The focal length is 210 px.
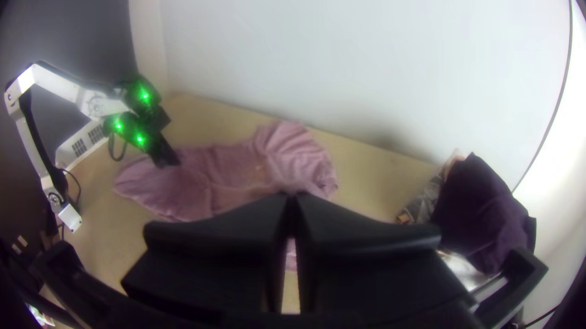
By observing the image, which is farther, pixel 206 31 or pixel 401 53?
pixel 206 31

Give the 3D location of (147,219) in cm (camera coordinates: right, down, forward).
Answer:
(-31.5, 17.1, 34.7)

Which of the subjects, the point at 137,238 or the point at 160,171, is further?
the point at 160,171

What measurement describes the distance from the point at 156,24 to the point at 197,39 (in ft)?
1.439

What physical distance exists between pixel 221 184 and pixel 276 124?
283 mm

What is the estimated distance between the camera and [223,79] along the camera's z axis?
881 mm

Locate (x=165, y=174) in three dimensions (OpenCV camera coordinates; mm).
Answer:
(-326, 88, 456)

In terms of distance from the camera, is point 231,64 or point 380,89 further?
point 231,64

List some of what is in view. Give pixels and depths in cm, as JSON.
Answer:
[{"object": "t-shirt", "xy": [226, 170], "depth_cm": 47.1}]

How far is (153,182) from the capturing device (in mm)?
430

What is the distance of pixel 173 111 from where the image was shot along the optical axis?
73.5 centimetres

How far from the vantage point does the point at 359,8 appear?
1.629 ft

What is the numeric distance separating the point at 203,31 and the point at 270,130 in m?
0.595

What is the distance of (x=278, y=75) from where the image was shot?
74.7cm

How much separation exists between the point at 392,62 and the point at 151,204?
2.409ft

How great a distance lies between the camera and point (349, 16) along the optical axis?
524mm

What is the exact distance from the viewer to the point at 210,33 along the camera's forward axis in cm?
77.9

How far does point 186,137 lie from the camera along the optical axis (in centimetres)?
59.0
